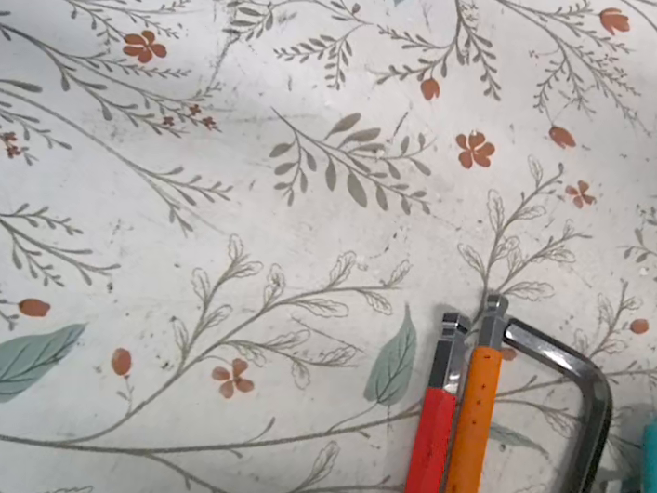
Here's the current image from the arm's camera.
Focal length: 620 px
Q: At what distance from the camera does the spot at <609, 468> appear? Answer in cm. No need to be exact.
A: Looks like 19 cm.
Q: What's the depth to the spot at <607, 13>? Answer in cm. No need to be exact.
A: Around 30 cm.
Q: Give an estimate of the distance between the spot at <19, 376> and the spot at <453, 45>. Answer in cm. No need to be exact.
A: Close to 20 cm.
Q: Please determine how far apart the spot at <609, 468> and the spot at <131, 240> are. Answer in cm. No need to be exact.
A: It comes to 17 cm.
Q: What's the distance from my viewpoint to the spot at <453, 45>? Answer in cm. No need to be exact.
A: The spot at <453, 45> sits about 28 cm away.
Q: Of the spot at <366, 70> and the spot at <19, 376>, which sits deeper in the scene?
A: That's the spot at <366, 70>.
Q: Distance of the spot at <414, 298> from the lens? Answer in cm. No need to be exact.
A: I'd say 22 cm.
